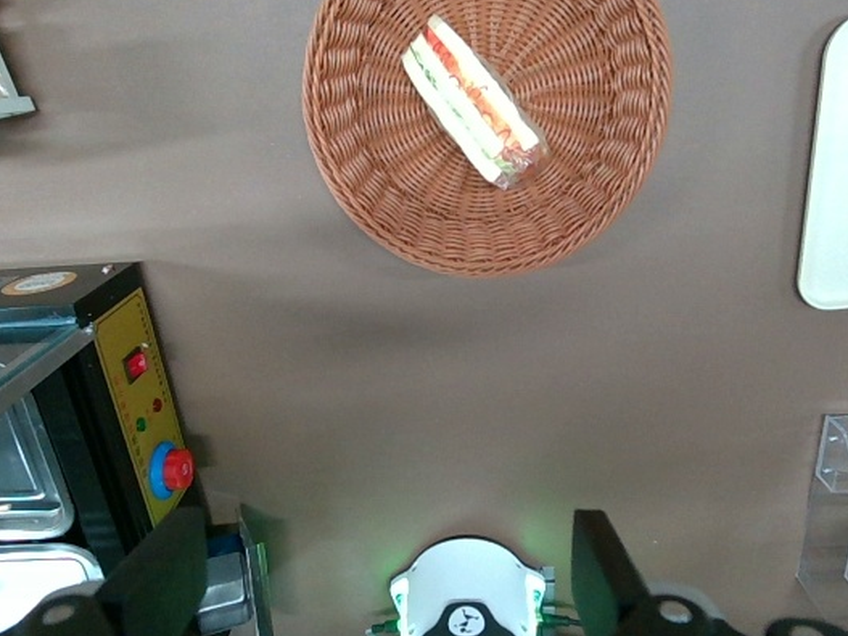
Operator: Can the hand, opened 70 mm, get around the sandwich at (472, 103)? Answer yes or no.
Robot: yes
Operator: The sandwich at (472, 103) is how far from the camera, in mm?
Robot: Approximately 459 mm.
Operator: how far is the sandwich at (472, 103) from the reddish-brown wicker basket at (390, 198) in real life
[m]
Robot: Roughly 0.135 m in a straight line.
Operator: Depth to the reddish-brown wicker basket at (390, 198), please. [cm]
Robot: The camera is 56.4 cm from the reddish-brown wicker basket at (390, 198).
